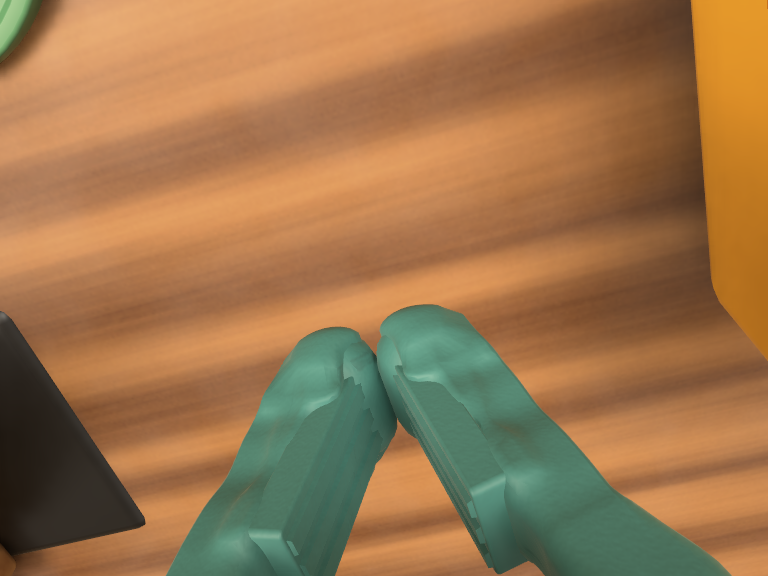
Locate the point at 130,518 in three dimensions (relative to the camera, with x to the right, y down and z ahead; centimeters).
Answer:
(-11.7, 10.6, 32.0)

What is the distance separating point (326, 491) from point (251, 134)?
16.2 centimetres

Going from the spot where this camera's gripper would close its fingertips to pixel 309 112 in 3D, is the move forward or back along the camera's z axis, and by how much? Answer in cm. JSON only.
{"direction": "forward", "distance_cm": 10.7}

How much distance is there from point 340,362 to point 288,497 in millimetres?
25

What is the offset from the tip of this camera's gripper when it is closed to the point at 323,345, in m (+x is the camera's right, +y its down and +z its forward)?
(-0.010, -0.004, -0.013)

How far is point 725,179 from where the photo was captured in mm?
197

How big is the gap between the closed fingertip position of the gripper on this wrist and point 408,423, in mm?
13

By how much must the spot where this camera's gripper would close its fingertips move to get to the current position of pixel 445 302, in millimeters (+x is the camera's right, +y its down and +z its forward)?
(23, -8, 143)

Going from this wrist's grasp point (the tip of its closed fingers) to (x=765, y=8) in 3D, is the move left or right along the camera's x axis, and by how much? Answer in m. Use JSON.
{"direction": "right", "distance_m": 0.082}

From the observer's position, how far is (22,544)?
1.077 feet

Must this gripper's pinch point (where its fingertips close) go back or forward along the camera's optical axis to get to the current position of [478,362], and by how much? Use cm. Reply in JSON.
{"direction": "back", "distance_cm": 2.0}

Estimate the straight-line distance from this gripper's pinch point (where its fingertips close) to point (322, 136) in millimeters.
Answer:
130

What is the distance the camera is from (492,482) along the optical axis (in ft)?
0.27

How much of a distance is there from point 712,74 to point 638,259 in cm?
8.4

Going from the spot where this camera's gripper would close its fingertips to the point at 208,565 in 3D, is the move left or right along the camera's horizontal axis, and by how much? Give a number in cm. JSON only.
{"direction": "left", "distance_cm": 2.2}

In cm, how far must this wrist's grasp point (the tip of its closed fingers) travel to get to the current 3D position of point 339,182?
13.0

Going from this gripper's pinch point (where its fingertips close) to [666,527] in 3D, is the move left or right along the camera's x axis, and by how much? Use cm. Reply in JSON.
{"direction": "right", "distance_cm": 2.9}

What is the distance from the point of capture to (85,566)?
0.34 metres

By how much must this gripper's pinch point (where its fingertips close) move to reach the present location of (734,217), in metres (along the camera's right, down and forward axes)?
(0.099, -0.034, 0.075)

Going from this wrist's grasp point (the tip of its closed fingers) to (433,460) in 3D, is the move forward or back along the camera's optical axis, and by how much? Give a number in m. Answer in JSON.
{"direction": "back", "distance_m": 0.021}
